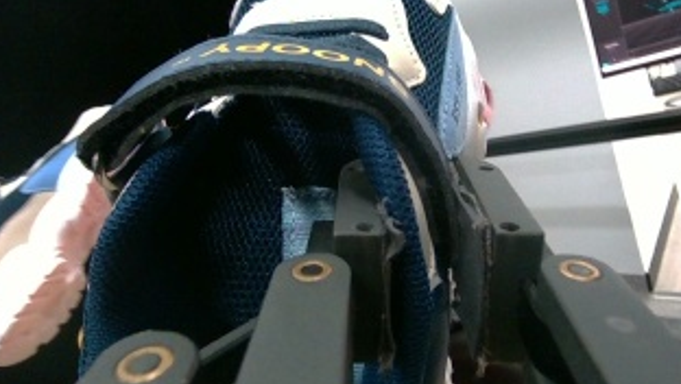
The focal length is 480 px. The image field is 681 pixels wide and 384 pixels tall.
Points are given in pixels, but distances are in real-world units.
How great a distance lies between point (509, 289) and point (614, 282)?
16mm

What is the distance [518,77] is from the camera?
1554 mm

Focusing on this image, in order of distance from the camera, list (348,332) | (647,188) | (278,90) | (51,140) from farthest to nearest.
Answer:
(647,188), (51,140), (278,90), (348,332)

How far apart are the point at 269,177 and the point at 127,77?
4.348ft

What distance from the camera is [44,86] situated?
1163 mm

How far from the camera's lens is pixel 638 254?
1572mm

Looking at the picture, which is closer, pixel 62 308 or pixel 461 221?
pixel 461 221

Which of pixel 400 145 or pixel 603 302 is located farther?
pixel 400 145

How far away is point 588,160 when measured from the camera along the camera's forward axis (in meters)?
1.540

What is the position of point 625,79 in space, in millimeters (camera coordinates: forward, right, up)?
(1370, 874, 344)

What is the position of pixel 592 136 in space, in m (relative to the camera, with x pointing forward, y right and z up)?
(0.958, 0.534, 0.117)

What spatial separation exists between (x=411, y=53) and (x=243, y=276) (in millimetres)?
70

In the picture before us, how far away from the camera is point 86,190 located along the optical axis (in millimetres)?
371

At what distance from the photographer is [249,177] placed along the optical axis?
11.1 centimetres

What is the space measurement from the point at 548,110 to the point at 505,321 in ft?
5.390

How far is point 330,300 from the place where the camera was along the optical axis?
6.4 centimetres

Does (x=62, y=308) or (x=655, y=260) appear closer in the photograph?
(x=62, y=308)

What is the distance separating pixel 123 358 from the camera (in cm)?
6.0

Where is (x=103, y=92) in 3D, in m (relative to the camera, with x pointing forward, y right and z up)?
(1.243, -0.600, 0.255)

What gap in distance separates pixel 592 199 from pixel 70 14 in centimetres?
165.8

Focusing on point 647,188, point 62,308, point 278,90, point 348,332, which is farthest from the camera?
point 647,188

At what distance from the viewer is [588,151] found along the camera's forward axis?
152.9 cm
